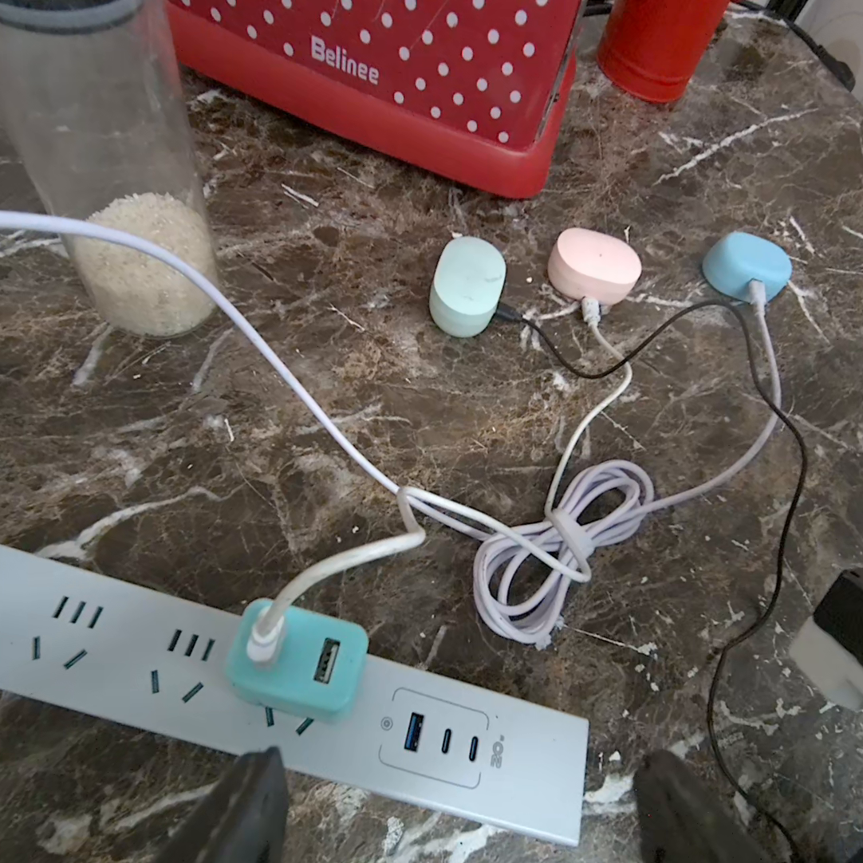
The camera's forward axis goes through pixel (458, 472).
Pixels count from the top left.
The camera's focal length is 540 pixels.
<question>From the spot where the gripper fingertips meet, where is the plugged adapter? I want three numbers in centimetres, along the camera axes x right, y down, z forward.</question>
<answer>(-4.8, 0.3, 6.6)</answer>
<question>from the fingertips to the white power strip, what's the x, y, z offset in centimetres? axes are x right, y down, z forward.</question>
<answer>(2.9, 5.8, 11.0)</answer>
